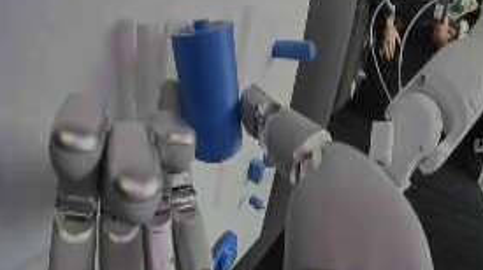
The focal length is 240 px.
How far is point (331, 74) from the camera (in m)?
0.528
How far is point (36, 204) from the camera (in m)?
0.107
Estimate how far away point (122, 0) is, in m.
0.111
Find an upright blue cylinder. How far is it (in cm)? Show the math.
Position in the image: (209, 85)
Edge pixels: (180, 94), (238, 89)
Apparent size = √((238 - 180)² + (94 - 89)²) = 58 px
Real size ≈ 3.1 cm
Distance = focal length · real size / apparent size = 240 · 3.1 / 58 = 12.8 cm
